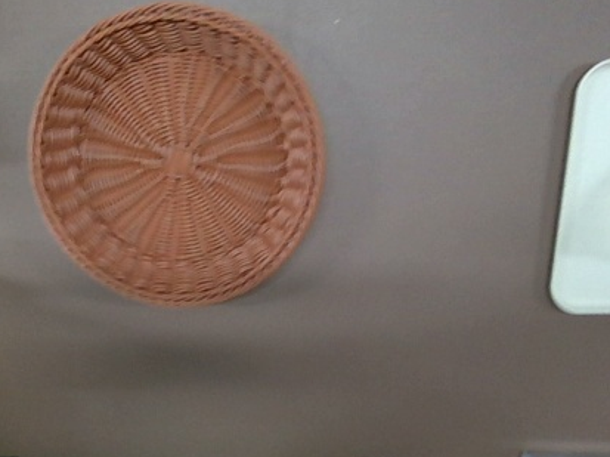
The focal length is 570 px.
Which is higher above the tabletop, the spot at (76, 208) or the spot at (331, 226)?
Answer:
the spot at (76, 208)
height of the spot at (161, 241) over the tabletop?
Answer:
1.6 centimetres
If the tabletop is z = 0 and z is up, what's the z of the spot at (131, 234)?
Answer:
1.5 centimetres
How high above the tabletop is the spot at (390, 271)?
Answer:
0.0 centimetres
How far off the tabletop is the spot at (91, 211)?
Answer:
1.7 centimetres
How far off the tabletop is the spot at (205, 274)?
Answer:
3.3 centimetres
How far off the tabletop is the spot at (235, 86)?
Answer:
1.5 centimetres
